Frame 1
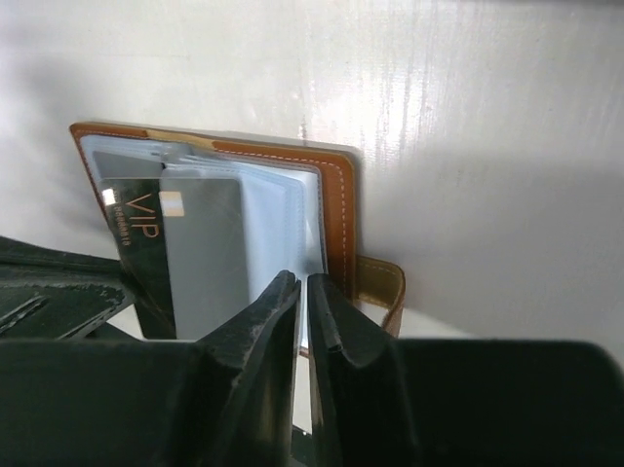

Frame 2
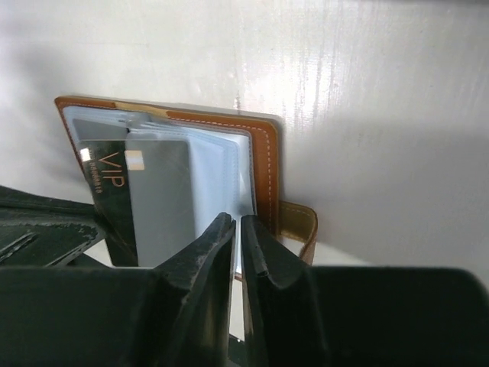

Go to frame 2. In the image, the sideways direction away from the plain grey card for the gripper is right.
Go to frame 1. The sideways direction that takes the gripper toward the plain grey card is left.
